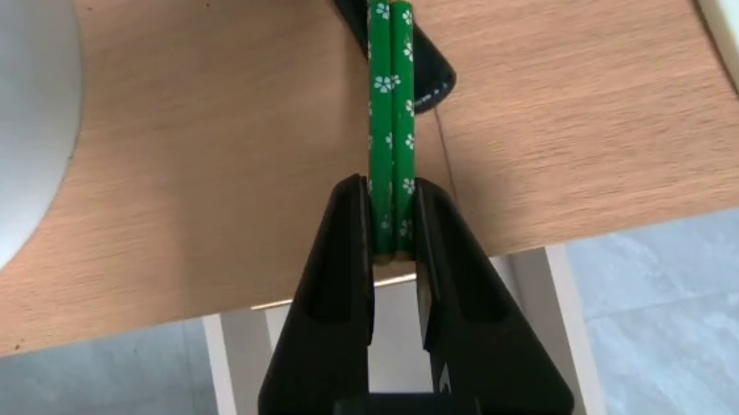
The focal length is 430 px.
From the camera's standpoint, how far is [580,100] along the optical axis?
14.2cm

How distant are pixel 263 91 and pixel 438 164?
66mm

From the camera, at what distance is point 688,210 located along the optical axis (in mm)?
137

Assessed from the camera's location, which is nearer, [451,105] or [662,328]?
[451,105]

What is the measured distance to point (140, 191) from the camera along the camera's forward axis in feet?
0.49

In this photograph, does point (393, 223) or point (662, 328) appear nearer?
point (393, 223)

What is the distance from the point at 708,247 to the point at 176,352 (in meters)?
1.06

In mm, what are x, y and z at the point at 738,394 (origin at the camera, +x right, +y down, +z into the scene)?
(704, 358, 839)

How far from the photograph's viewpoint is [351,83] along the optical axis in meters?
0.15

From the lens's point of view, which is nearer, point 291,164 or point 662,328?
point 291,164

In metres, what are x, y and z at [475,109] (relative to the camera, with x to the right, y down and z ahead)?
(0.035, -0.033, 0.144)

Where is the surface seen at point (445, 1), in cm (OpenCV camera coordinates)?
(2.6, -7.2, 14.9)

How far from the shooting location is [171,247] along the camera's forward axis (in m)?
0.15

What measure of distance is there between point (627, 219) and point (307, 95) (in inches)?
4.44

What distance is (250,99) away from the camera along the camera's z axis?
0.15 meters

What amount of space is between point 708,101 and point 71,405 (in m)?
1.18

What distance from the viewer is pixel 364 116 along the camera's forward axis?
14.6cm

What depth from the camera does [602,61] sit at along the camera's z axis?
142 mm

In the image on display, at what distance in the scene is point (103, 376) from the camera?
90.8 cm

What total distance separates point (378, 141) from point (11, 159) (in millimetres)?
109

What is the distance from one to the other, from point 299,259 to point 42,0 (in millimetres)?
117
